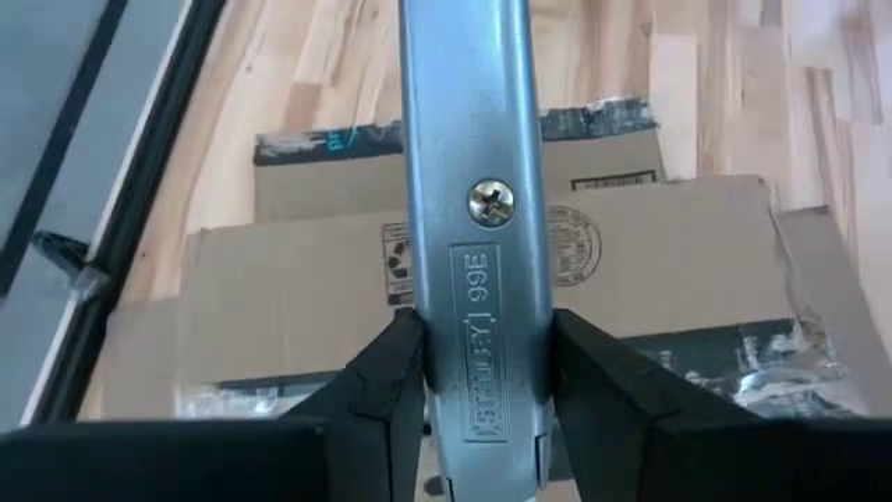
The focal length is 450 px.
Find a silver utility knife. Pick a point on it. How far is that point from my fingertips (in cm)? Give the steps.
Where the fingertips would meet: pixel (490, 333), depth ≈ 11.0 cm
Silver utility knife: pixel (468, 77), depth ≈ 9.4 cm
Forward = object depth − fingertip depth = 9.4 − 11.0 = -1.6 cm
Right of the fingertips ≈ -0.6 cm
Down from the fingertips ≈ -5.6 cm
Total distance = √(forward² + right² + down²) = √((-1.6)² + (-0.6)² + (-5.6)²) = 5.9 cm
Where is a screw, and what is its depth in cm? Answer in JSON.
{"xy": [491, 200], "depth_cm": 9.5}
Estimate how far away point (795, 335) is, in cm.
26.6
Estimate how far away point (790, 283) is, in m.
0.279
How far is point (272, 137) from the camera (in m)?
0.428
